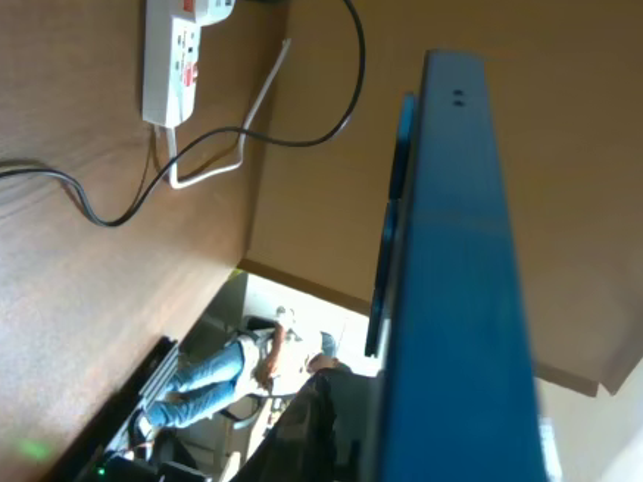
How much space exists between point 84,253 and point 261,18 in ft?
1.333

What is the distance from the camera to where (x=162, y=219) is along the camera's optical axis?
572 millimetres

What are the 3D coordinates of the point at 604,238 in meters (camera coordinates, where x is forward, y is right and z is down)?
(0.789, 0.494, -0.004)

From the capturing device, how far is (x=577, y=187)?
0.759 metres

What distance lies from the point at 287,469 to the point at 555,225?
0.845 metres

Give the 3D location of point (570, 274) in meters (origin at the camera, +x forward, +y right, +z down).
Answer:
(0.837, 0.457, 0.061)

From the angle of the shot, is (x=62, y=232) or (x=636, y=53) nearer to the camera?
(x=62, y=232)

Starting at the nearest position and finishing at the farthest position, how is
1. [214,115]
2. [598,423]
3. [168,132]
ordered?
[168,132]
[214,115]
[598,423]

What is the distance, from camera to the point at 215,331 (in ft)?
8.182

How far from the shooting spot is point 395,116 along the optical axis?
78.5cm

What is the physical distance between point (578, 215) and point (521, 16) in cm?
34.2

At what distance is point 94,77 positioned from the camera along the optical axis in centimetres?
37.7

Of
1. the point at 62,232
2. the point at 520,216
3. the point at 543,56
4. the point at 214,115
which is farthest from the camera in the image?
the point at 520,216

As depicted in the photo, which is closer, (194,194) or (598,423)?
(194,194)

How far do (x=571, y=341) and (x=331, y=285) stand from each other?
0.493 metres

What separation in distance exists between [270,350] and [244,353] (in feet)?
0.426

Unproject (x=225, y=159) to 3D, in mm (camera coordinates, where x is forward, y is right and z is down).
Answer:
(711, -138, -119)

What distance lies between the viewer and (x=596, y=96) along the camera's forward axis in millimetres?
685

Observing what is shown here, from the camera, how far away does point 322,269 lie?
0.981 m

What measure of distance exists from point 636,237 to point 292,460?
0.892 m

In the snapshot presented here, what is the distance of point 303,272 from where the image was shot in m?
1.000

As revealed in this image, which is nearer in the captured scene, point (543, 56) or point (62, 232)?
point (62, 232)

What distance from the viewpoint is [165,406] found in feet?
7.229
